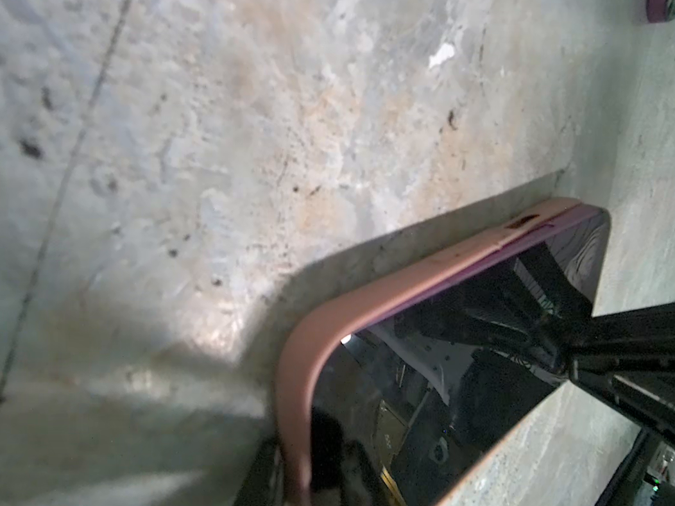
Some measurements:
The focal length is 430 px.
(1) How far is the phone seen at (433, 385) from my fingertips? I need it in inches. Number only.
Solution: 1.5
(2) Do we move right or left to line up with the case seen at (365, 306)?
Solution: right
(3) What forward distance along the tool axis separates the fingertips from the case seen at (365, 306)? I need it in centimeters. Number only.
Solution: 1.4
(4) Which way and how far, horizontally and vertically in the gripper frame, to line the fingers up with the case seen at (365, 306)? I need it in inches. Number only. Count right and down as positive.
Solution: 0.5, -1.2
